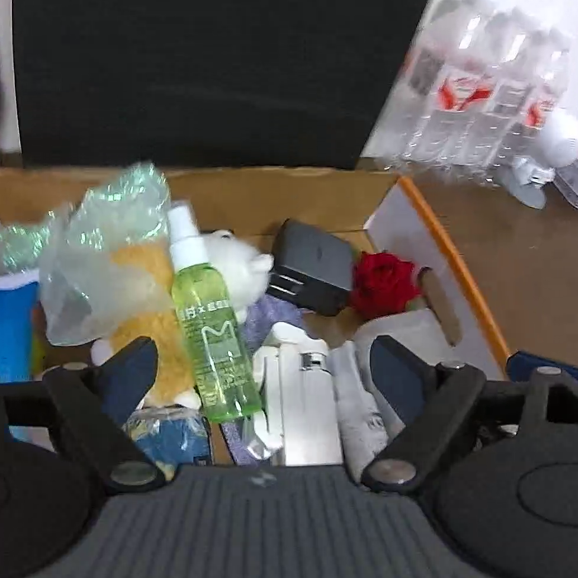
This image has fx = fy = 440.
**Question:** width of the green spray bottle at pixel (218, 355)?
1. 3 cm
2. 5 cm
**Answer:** 1

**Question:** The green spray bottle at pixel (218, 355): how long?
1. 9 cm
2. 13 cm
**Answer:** 2

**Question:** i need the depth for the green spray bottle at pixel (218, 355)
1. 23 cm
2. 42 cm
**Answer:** 1

